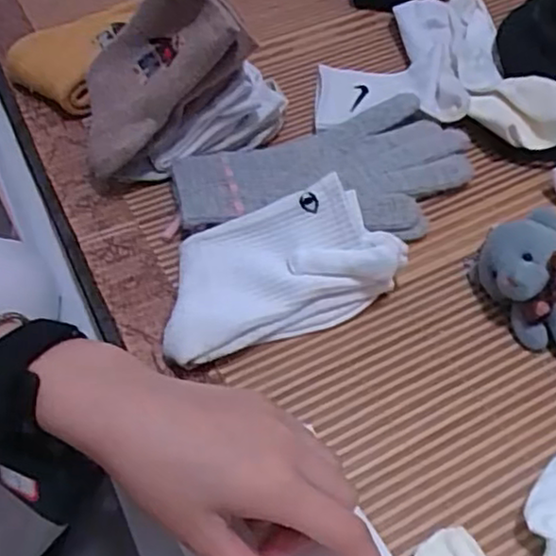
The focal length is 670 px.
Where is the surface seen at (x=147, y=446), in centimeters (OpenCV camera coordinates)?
(-5.7, 7.4, 29.9)

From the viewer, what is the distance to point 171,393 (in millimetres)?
322

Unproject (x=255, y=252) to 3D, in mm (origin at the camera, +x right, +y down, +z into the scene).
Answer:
(-14, -16, 425)

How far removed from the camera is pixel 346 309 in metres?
0.426

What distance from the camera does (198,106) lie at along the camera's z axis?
1.590ft

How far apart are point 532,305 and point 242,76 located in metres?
0.251

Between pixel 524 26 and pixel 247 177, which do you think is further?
pixel 524 26

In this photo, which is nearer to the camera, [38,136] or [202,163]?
[202,163]

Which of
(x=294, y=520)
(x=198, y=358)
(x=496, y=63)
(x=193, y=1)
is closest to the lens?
(x=294, y=520)

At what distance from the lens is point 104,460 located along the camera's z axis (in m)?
0.301

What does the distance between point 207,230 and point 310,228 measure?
2.76 inches

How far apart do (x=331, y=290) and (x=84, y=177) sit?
22.3 centimetres

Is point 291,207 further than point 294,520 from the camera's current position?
Yes

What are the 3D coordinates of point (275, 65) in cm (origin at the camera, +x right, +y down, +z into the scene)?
(-0.3, -19.6, 61.5)

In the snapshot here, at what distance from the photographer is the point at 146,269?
456mm

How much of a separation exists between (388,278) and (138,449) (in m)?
0.192

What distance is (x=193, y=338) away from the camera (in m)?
0.397

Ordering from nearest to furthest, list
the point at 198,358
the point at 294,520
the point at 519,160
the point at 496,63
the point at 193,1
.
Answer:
the point at 294,520 → the point at 198,358 → the point at 193,1 → the point at 519,160 → the point at 496,63

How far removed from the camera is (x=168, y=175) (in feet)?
1.653

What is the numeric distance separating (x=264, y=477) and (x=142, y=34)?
332 millimetres

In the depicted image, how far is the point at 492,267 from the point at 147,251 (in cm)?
22.9

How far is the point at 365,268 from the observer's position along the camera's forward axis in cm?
41.0

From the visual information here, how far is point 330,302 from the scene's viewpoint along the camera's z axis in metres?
0.421
